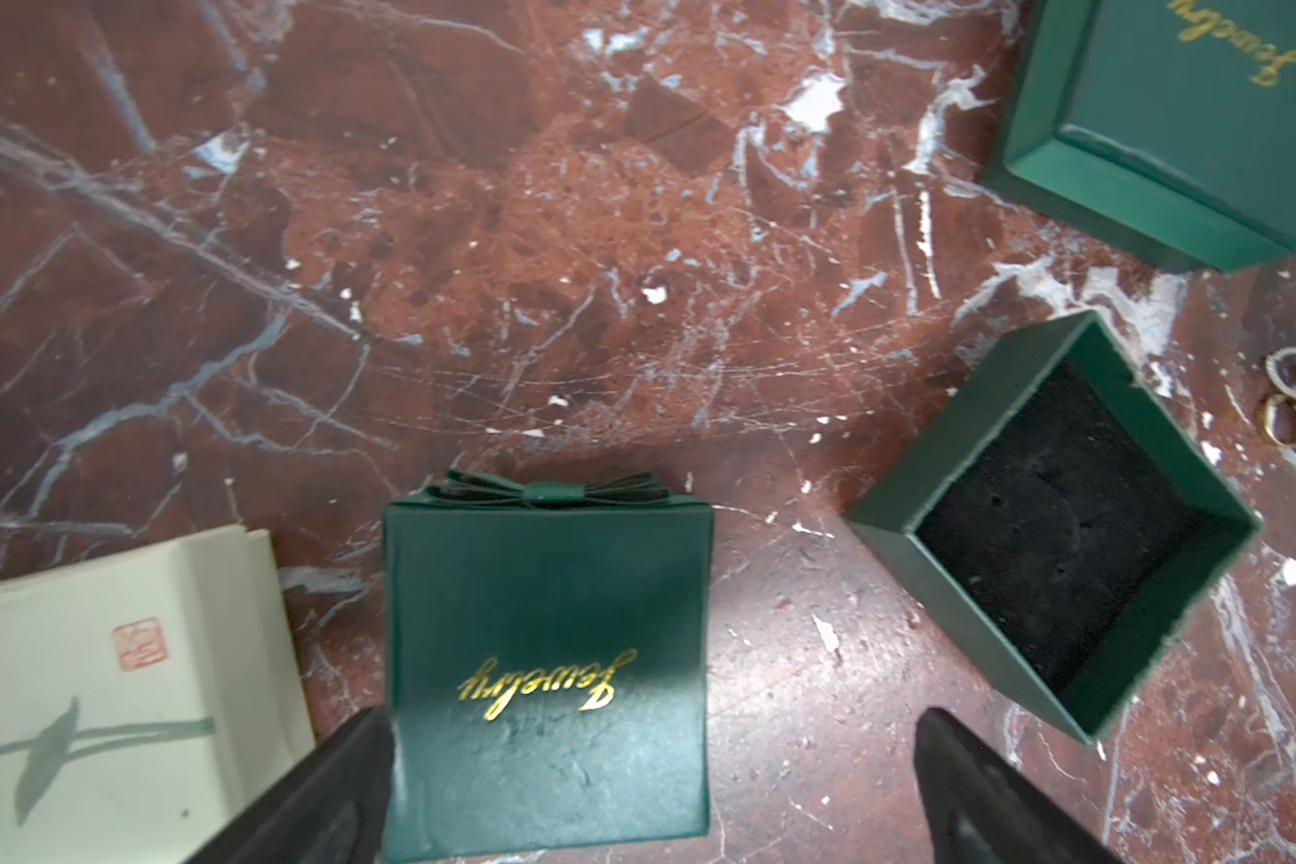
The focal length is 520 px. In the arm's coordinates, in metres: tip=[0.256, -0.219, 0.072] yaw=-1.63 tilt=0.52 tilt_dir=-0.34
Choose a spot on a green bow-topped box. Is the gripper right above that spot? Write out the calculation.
Green bow-topped box: at (544, 583)
Going straight down, the gripper lands at: (631, 656)
Error right in the picture ≈ -0.022 m
Error up in the picture ≈ 0.018 m
Picture right, in the arm's axes = (cos(yaw), sin(yaw)) = (cos(-1.63), sin(-1.63)) = (-0.059, -0.998)
Picture up, in the arm's axes = (-sin(yaw), cos(yaw)) = (0.998, -0.059)
Move = error right × picture right + error up × picture up = -0.022 × (-0.059, -0.998) + 0.018 × (0.998, -0.059) = (0.019, 0.021) m
Target = tip + move = (0.256, -0.219) + (0.019, 0.021) = (0.275, -0.198) m
Length of the move = √(0.019² + 0.021²) = 0.028 m
Lined up (within 0.02 m)? 0.028 ≥ 0.02, so no
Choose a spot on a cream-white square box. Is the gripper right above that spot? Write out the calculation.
Cream-white square box: at (110, 692)
Going straight down, the gripper lands at: (631, 656)
Error right in the picture ≈ -0.108 m
Error up in the picture ≈ 0.004 m
Picture right, in the arm's axes = (cos(yaw), sin(yaw)) = (cos(-1.63), sin(-1.63)) = (-0.059, -0.998)
Picture up, in the arm's axes = (-sin(yaw), cos(yaw)) = (0.998, -0.059)
Move = error right × picture right + error up × picture up = -0.108 × (-0.059, -0.998) + 0.004 × (0.998, -0.059) = (0.010, 0.108) m
Target = tip + move = (0.256, -0.219) + (0.010, 0.108) = (0.266, -0.111) m
Length of the move = √(0.010² + 0.108²) = 0.108 m
Lined up (within 0.02 m)? 0.108 ≥ 0.02, so no
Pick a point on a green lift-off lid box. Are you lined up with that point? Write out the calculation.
Green lift-off lid box: at (1051, 521)
Going straight down, the gripper lands at: (631, 656)
Error right in the picture ≈ 0.127 m
Error up in the picture ≈ 0.031 m
Picture right, in the arm's axes = (cos(yaw), sin(yaw)) = (cos(-1.63), sin(-1.63)) = (-0.059, -0.998)
Picture up, in the arm's axes = (-sin(yaw), cos(yaw)) = (0.998, -0.059)
Move = error right × picture right + error up × picture up = 0.127 × (-0.059, -0.998) + 0.031 × (0.998, -0.059) = (0.023, -0.129) m
Target = tip + move = (0.256, -0.219) + (0.023, -0.129) = (0.279, -0.348) m
Length of the move = √(0.023² + (-0.129)²) = 0.131 m
Lined up (within 0.02 m)? 0.131 ≥ 0.02, so no
